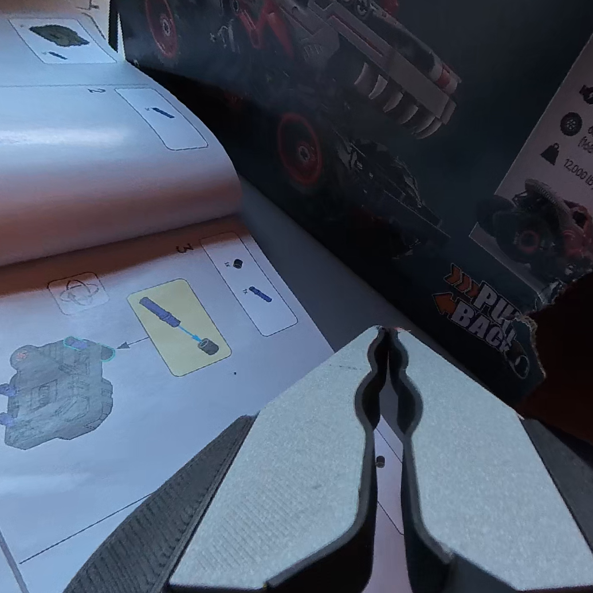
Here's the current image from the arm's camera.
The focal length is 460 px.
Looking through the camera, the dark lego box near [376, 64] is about 7 in away.
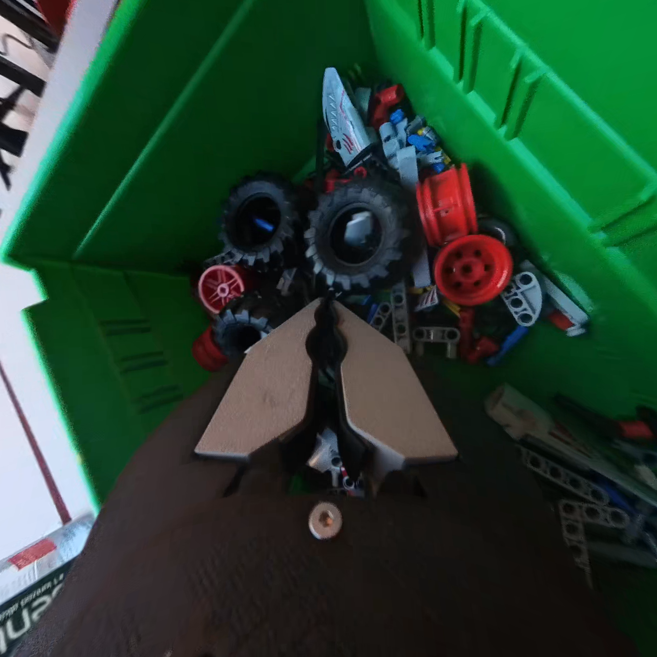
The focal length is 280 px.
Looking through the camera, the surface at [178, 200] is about 6 in away.
